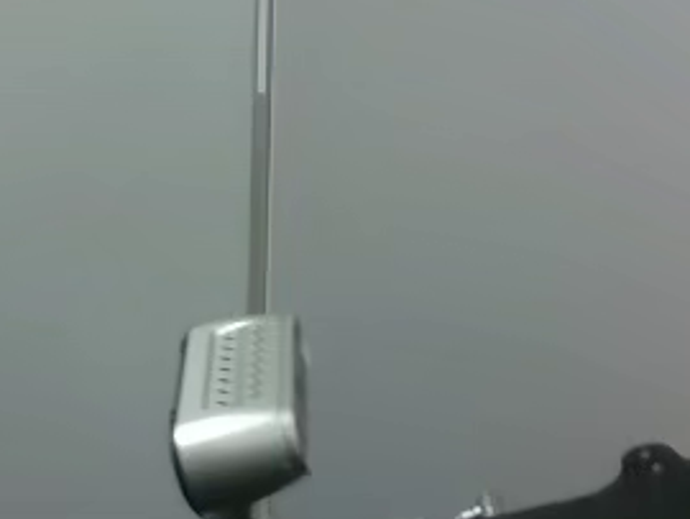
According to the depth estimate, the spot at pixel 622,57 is 76.0 centimetres from the camera.
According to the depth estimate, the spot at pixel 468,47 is 75.0 centimetres from the camera.
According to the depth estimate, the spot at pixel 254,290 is 74.9 centimetres from the camera.
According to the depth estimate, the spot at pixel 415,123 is 75.1 centimetres from the camera.
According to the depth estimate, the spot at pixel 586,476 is 78.0 centimetres from the camera.
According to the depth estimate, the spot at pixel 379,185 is 75.1 centimetres from the camera.
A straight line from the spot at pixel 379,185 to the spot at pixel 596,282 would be 11.8 centimetres long.
